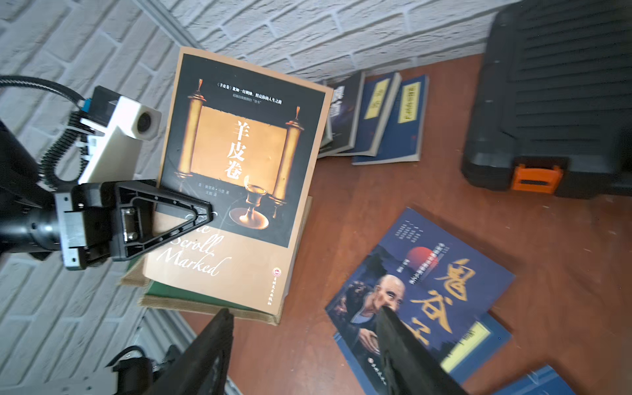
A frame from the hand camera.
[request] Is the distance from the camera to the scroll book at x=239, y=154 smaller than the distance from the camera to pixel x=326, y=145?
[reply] Yep
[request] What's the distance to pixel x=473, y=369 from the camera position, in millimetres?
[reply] 260
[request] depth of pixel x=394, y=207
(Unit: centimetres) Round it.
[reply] 39
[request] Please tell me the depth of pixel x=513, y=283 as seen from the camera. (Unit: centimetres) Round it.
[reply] 27
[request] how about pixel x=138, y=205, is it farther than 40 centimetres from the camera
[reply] Nope
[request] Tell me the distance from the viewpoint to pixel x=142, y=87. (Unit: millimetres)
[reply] 643
